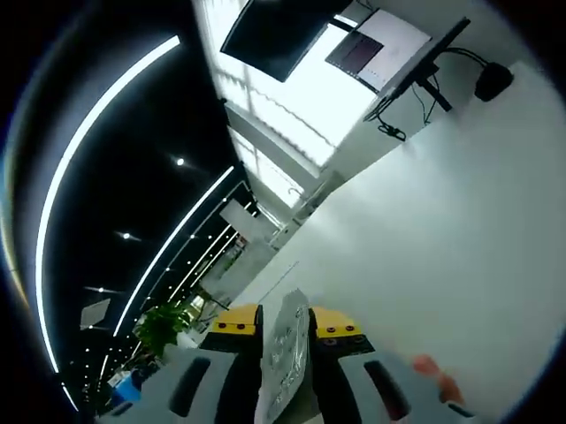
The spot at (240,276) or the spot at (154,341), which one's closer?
the spot at (154,341)
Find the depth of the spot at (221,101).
roughly 2.28 m
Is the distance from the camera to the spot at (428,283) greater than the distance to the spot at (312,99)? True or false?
false
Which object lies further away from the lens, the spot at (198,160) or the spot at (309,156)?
the spot at (198,160)
